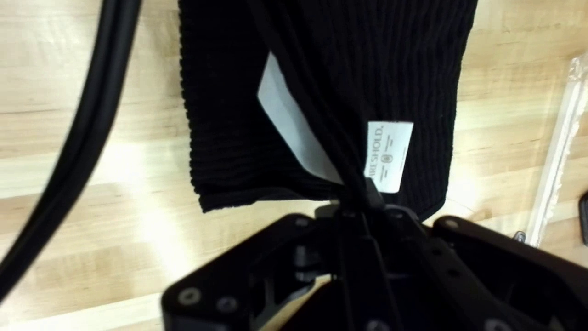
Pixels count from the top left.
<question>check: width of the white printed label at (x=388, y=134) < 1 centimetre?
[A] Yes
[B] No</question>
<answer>B</answer>
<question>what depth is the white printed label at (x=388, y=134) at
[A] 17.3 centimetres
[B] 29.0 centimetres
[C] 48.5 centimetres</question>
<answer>A</answer>
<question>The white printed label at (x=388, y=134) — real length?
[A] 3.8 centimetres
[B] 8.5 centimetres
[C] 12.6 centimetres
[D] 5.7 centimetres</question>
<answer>A</answer>
